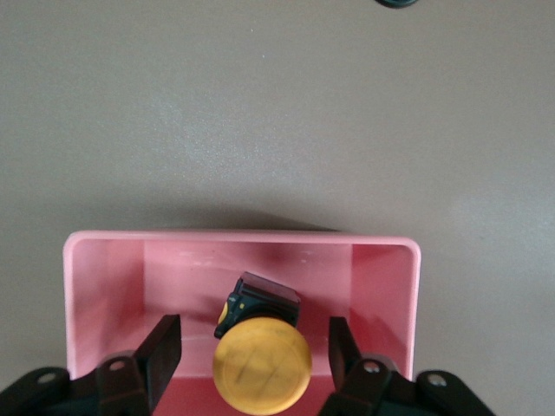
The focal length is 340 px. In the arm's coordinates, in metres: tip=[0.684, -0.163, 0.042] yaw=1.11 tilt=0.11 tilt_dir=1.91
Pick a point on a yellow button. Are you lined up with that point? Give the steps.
Yellow button: at (261, 365)
Spot straight below the gripper: (257, 331)
Gap right in the picture ≈ 0.001 m
Gap up in the picture ≈ 0.003 m
Picture right, in the arm's axes = (cos(yaw), sin(yaw)) = (cos(1.11), sin(1.11)) = (0.445, 0.896)
Picture up, in the arm's axes = (-sin(yaw), cos(yaw)) = (-0.896, 0.445)
Move = gap right * picture right + gap up * picture up = 0.001 * (0.445, 0.896) + 0.003 * (-0.896, 0.445) = (-0.002, 0.002) m
Goal = tip + move = (0.684, -0.163) + (-0.002, 0.002) = (0.682, -0.161) m
Length of the move = sqrt((-0.002)^2 + 0.002^2) = 0.003 m
Lined up (within 0.02 m)? 0.003 < 0.02, so yes
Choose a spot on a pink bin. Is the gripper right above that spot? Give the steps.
Pink bin: at (243, 237)
Spot straight below the gripper: (257, 331)
Gap right in the picture ≈ -0.006 m
Gap up in the picture ≈ 0.050 m
Picture right, in the arm's axes = (cos(yaw), sin(yaw)) = (cos(1.11), sin(1.11)) = (0.445, 0.896)
Picture up, in the arm's axes = (-sin(yaw), cos(yaw)) = (-0.896, 0.445)
Move = gap right * picture right + gap up * picture up = -0.006 * (0.445, 0.896) + 0.050 * (-0.896, 0.445) = (-0.047, 0.017) m
Goal = tip + move = (0.684, -0.163) + (-0.047, 0.017) = (0.637, -0.146) m
Length of the move = sqrt((-0.047)^2 + 0.017^2) = 0.050 m
Lined up (within 0.02 m)? 0.050 >= 0.02, so no
